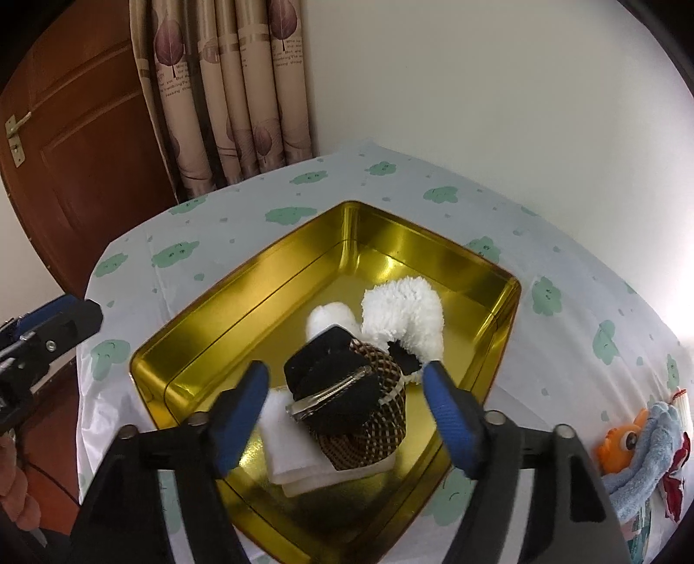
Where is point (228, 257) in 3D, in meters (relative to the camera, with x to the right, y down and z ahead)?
(-0.126, -0.040, 0.267)

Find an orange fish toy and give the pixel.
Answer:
(616,450)

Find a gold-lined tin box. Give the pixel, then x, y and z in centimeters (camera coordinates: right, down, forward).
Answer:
(477,269), at (10.8, -2.1, 20.0)

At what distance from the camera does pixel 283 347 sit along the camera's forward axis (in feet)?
0.66

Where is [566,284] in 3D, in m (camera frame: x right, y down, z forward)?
(0.263, -0.013, 0.238)

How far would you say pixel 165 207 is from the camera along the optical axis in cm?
58.0

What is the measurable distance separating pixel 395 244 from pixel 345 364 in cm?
14.3

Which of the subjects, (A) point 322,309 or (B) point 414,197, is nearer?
(A) point 322,309

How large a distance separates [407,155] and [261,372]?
0.51 meters

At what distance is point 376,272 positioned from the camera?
255 millimetres

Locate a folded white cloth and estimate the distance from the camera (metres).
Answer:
(286, 451), 0.112 metres

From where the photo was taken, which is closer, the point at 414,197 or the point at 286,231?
the point at 286,231

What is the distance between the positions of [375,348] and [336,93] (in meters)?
0.66

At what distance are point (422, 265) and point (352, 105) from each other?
1.651 feet

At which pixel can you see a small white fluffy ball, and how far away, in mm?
(325, 319), 175 mm

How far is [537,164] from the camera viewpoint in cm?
28.6

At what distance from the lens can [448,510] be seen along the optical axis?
0.12 metres

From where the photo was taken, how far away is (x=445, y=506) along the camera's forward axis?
0.389 ft

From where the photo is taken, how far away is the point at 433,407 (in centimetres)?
8.7

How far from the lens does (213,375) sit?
0.18 m

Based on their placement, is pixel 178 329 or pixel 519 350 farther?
pixel 519 350
